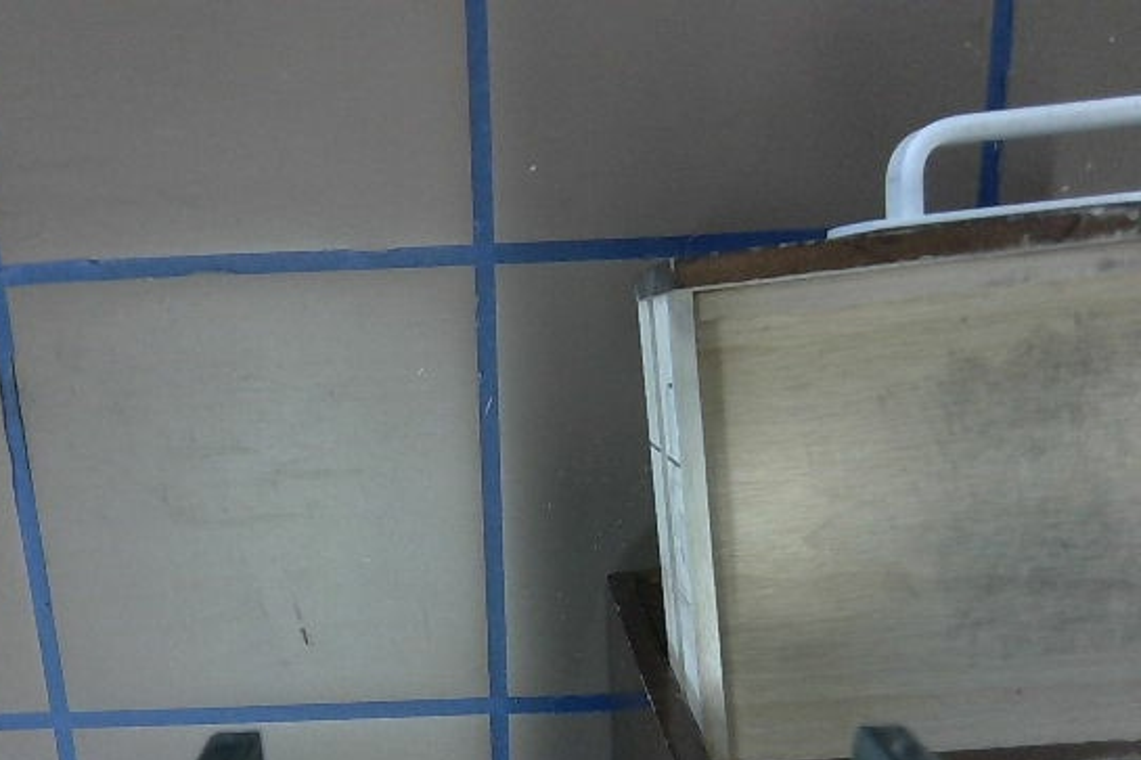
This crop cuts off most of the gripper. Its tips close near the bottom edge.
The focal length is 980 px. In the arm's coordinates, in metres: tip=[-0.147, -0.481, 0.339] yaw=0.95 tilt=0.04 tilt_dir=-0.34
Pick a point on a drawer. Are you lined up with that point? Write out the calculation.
Drawer: pixel (892, 505)
Spot straight below the gripper: (518, 414)
Gap right in the image ≈ 0.140 m
Gap up in the image ≈ -0.018 m
Image right, in the arm's axes = (cos(yaw), sin(yaw)) = (cos(0.95), sin(0.95)) = (0.582, 0.813)
Image up, in the arm's axes = (-sin(yaw), cos(yaw)) = (-0.813, 0.582)
Move = gap right × image right + gap up × image up = 0.140 × (0.582, 0.813) + (-0.018) × (-0.813, 0.582) = (0.096, 0.103) m
Goal = tip + move = (-0.147, -0.481) + (0.096, 0.103) = (-0.051, -0.378) m
Distance to move = √(0.096² + 0.103²) = 0.141 m
Lined up (within 0.02 m)? 0.141 ≥ 0.02, so no
